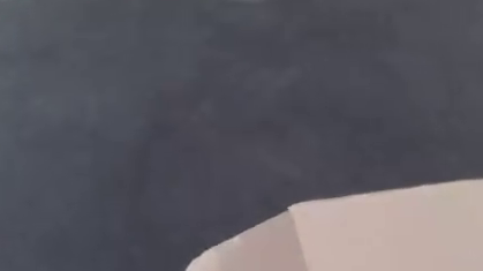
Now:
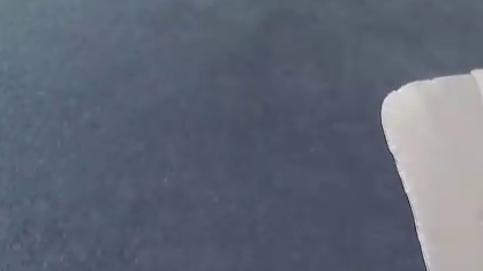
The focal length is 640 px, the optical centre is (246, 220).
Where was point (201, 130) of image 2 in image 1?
[96, 249]
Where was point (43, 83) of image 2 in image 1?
out of view
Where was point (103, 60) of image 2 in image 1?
[13, 186]
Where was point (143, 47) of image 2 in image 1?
[45, 171]
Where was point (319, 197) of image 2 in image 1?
out of view
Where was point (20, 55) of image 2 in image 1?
out of view
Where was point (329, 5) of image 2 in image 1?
[206, 106]
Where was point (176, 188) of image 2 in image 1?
out of view
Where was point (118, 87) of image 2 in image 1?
[26, 212]
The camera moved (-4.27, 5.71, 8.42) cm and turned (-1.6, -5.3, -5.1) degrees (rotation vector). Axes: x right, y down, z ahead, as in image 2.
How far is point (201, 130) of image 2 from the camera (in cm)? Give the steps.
Same point in image 1: (96, 249)
Lens distortion: small
With the camera's turn undone = (96, 249) rotated by (1.6, 5.3, 5.1) degrees = (156, 220)
Parallax in y = 220 - 130 = 90 px
Pixels from centre = 220 - 220 = 0 px
Depth = (focal length * move down - pixels from centre * move ahead) / parallax = (640 * 5.71 - 0 * 8.42) / 90 = (3654.4 - 0) / 90 = 3654.4 / 90 = 40.6 cm
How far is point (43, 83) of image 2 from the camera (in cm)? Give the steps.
Same point in image 1: out of view, so can't triangulate
Depth by eye ≈ 42.1 cm
